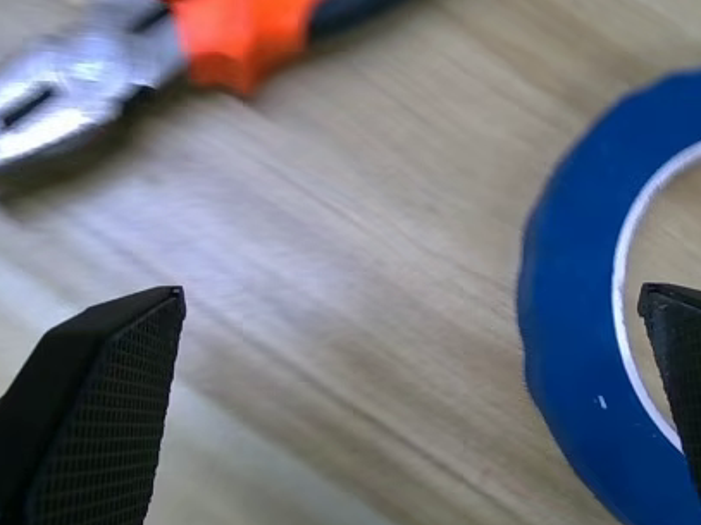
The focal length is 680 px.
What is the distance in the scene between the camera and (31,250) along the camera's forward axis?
0.152 meters

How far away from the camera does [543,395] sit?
0.152 m

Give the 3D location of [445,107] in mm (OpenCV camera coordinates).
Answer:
(23, -38, 167)

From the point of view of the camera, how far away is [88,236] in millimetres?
153

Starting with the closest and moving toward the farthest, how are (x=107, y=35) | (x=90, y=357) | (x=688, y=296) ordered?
(x=90, y=357) < (x=688, y=296) < (x=107, y=35)

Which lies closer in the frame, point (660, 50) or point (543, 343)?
point (543, 343)

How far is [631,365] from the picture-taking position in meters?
0.152

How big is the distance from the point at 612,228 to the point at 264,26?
3.61 inches

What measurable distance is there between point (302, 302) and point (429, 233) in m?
0.034

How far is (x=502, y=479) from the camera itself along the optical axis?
6.03 inches

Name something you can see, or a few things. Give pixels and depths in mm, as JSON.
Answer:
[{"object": "blue tape", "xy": [581, 331], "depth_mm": 153}]

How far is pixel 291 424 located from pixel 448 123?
81mm

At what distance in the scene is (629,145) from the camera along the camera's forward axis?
163 mm

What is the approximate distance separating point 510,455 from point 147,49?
12.1 centimetres

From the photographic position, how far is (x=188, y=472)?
0.148 m

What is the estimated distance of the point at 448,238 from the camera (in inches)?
6.36

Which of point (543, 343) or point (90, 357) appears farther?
point (543, 343)

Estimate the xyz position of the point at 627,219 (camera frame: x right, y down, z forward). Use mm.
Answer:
(65, -10, 158)
